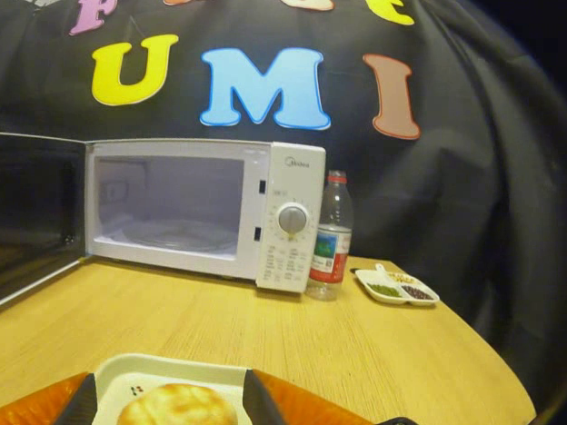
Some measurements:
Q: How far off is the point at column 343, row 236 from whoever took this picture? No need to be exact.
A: It's 0.45 m away.
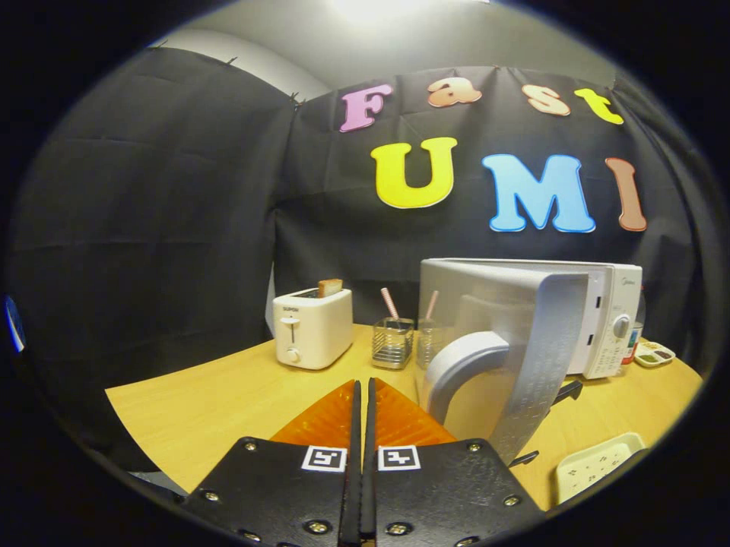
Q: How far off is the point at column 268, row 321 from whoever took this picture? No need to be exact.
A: It's 0.95 m away.
